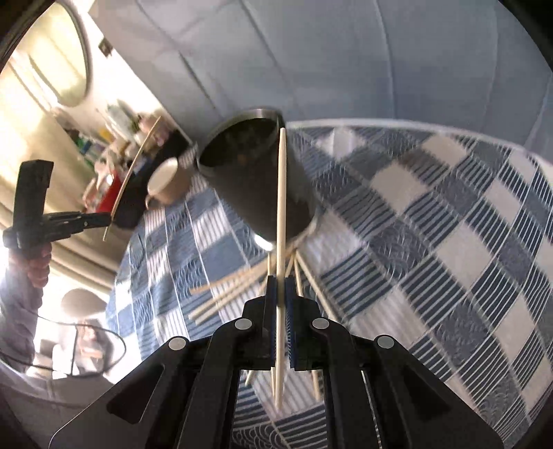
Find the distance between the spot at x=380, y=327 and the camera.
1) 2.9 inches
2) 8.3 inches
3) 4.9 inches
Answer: 2
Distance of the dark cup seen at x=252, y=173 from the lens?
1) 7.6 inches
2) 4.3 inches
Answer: 1
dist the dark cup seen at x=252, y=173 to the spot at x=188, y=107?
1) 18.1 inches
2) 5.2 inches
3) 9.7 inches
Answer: 1
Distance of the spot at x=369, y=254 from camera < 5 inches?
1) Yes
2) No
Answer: 2
